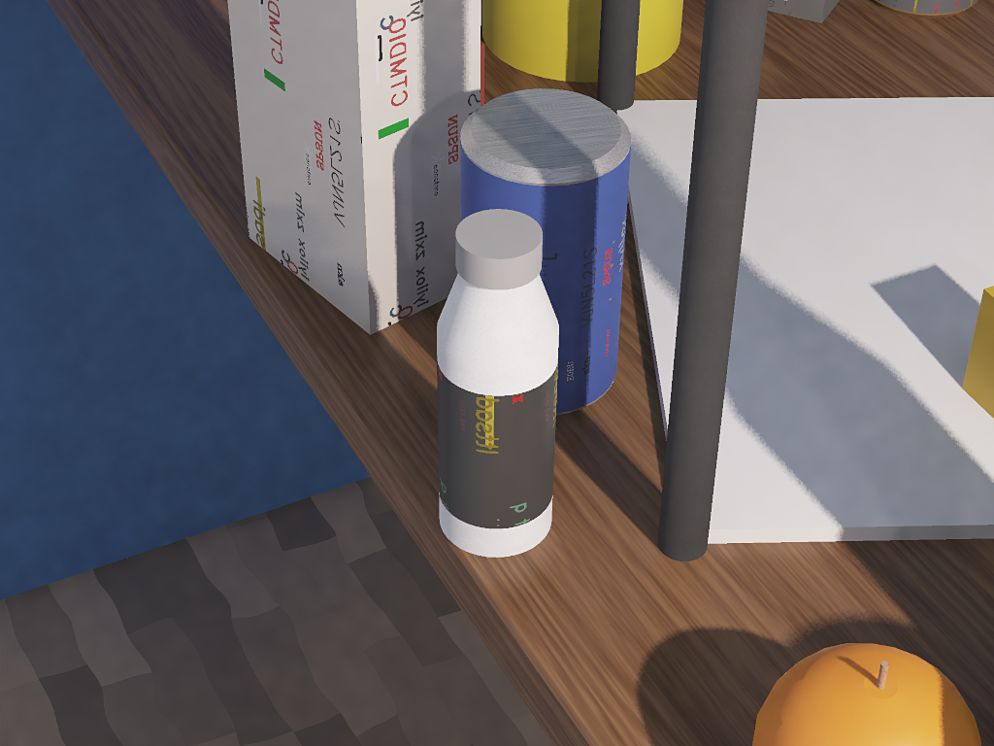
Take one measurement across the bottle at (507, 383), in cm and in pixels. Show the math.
Actual span ~ 4.3 cm
Edge pixels: (437, 383), (556, 383)
Apparent span = 556 - 437 = 119 px
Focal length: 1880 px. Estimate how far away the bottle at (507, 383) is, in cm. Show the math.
Distance = focal length * actual span / apparent span = 1880 * 4.3 / 119 = 67.9 cm
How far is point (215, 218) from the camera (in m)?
0.897
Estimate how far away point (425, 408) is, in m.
0.780
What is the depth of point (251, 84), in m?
0.809
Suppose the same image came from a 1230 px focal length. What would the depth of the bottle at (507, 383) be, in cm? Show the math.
Distance = focal length * actual span / apparent span = 1230 * 4.3 / 119 = 44.4 cm
